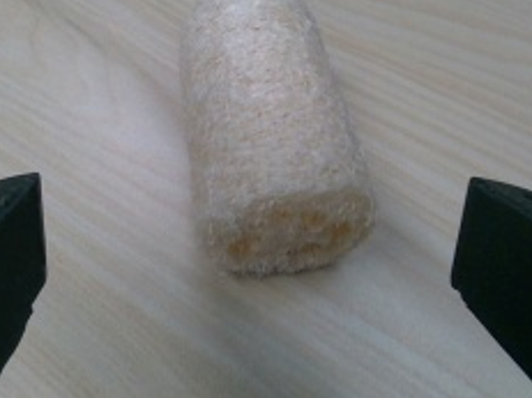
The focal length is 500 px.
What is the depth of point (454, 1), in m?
0.22
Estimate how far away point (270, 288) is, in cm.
15.4
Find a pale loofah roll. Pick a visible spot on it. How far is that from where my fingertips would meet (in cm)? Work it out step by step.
Where the fingertips would meet: pixel (239, 190), depth: about 11.2 cm
Pale loofah roll: pixel (284, 203), depth: about 11.7 cm
Forward = object depth - fingertip depth = 11.7 - 11.2 = 0.5 cm
Right of the fingertips: about 1.1 cm
Down from the fingertips: about 0.3 cm
Total distance = sqrt(forward^2 + right^2 + down^2) = sqrt(0.5^2 + 1.1^2 + 0.3^2) = 1.2 cm
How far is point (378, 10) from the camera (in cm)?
21.9
